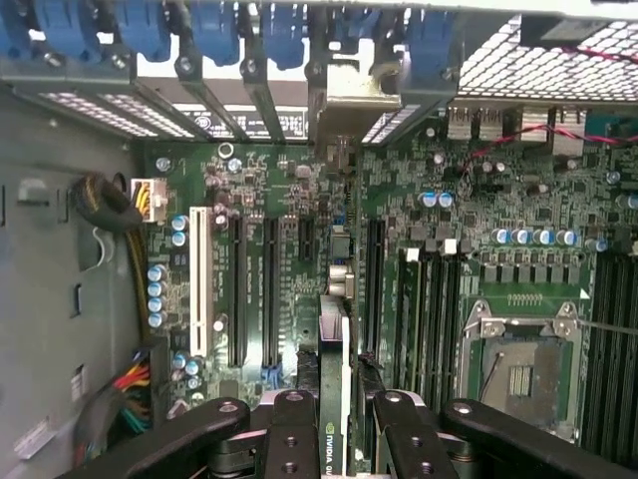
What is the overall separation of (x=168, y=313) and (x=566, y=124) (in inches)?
9.67

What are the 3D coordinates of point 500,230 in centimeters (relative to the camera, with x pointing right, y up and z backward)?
(10.8, 0.8, -23.0)

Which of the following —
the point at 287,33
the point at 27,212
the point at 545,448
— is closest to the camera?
the point at 545,448

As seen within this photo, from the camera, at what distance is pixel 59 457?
165 mm

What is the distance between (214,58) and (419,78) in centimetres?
6.2

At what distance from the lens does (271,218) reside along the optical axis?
0.23 metres

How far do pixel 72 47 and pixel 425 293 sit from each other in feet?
0.67

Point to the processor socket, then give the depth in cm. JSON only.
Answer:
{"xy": [518, 373], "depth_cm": 24.4}

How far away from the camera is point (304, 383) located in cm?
12.6

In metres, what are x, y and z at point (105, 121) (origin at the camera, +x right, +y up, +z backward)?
(-0.096, 0.055, -0.175)

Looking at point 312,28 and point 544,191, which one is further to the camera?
point 544,191

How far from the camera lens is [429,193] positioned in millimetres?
230

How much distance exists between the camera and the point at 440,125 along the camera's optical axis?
0.23m

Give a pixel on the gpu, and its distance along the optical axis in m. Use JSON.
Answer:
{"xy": [335, 379], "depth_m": 0.132}

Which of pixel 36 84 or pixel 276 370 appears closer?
pixel 36 84

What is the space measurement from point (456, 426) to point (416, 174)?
0.17 metres

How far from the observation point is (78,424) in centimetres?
17.5

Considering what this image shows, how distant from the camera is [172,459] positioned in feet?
0.26

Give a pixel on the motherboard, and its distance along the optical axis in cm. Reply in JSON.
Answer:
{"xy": [300, 201], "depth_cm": 23.3}

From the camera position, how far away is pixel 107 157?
19.8 centimetres
